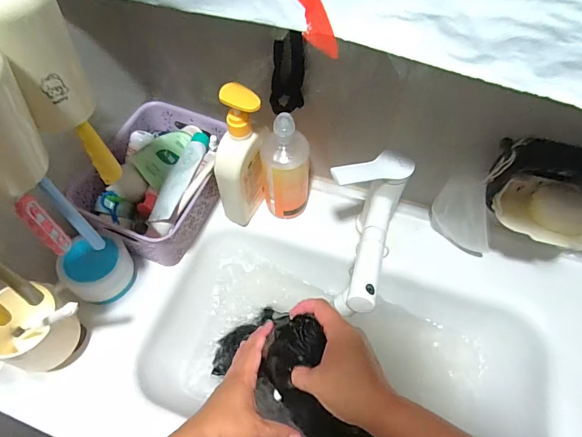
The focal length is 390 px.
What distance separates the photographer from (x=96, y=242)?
40.0cm

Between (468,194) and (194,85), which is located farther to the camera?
(194,85)

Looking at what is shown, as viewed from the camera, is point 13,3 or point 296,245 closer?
point 13,3

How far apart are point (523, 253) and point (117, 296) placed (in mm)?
612

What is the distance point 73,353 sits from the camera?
1.595 ft

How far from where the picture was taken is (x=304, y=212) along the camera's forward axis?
25.75 inches

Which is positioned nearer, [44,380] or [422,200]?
[44,380]

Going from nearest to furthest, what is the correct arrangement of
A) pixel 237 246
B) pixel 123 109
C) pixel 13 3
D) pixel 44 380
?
1. pixel 13 3
2. pixel 44 380
3. pixel 123 109
4. pixel 237 246

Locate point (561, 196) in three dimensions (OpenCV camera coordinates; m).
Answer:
(0.331, -0.028, 0.489)

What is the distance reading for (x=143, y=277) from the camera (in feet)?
1.871

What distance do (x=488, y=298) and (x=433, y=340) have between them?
0.105 m

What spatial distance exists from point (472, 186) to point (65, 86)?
0.488m

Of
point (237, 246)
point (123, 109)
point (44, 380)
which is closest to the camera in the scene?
point (44, 380)

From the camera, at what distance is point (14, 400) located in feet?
1.558

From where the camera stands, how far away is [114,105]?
0.561 m

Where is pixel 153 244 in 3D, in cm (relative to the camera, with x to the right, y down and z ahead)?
(-18.6, 3.5, 51.3)

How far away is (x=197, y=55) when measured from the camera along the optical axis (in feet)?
2.141

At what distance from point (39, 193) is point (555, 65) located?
1.291 feet

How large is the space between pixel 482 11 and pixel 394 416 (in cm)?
30.4

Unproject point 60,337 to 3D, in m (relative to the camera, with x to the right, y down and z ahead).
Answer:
(-0.287, 0.147, 0.467)

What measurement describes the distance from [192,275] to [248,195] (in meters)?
0.161

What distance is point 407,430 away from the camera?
12.34 inches

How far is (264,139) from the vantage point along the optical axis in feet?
1.758
